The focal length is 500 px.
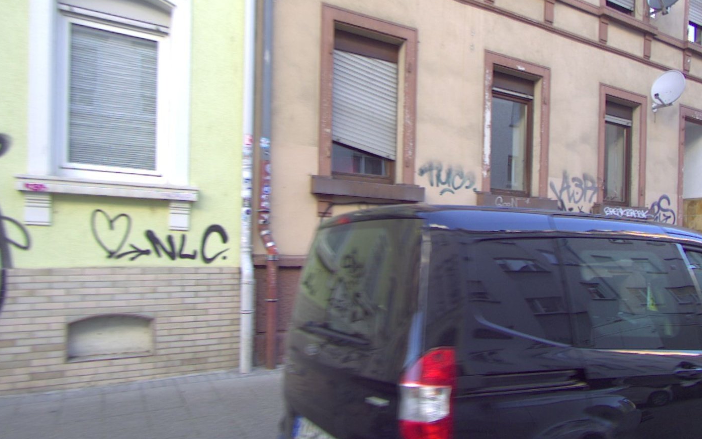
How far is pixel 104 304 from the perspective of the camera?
482 cm

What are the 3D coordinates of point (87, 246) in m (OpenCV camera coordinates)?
(-2.44, 0.25, 4.84)

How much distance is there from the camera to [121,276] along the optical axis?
4.92 m

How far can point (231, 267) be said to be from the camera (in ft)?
17.7

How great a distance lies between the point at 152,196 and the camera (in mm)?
5101

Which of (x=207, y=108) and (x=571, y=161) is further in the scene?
(x=571, y=161)

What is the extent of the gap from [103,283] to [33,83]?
1.81 m

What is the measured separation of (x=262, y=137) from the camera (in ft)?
18.1

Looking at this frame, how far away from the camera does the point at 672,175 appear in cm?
917

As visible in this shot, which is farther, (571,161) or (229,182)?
(571,161)

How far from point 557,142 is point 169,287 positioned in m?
6.03

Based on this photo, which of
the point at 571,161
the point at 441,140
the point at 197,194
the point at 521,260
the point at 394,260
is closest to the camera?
the point at 394,260

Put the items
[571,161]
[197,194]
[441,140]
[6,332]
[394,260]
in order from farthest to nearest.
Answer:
1. [571,161]
2. [441,140]
3. [197,194]
4. [6,332]
5. [394,260]

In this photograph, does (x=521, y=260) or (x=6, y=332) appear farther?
(x=6, y=332)

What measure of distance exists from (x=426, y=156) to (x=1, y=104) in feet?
14.7

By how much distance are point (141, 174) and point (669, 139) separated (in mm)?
9157

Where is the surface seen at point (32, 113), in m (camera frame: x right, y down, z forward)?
(-2.79, -0.89, 4.68)

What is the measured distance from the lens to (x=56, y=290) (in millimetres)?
4668

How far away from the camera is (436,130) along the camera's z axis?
21.9 feet

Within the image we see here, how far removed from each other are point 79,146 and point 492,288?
15.4 feet

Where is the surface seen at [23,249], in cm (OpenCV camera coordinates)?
(-288, 26, 463)

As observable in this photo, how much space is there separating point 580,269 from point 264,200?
13.0ft

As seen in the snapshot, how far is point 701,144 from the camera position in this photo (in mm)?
10080
